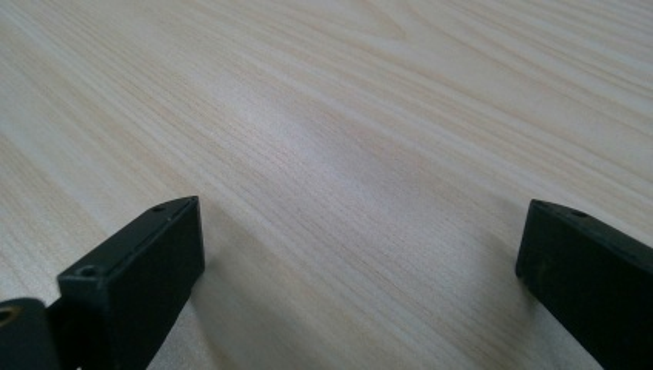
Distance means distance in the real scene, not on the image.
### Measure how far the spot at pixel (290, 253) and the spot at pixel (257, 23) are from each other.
Approx. 104 millimeters

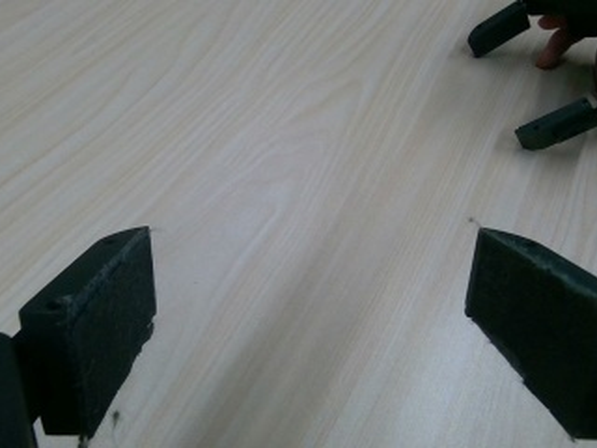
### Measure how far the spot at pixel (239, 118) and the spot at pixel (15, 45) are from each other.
Approx. 178 millimeters

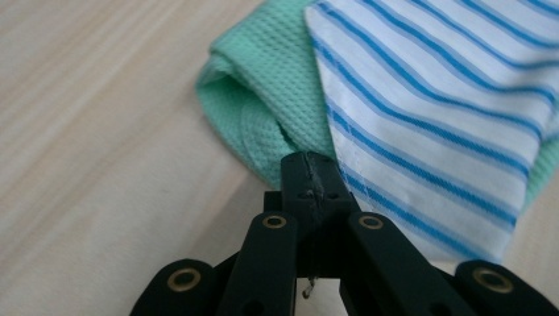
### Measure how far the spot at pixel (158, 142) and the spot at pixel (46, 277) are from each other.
Approx. 62 millimeters

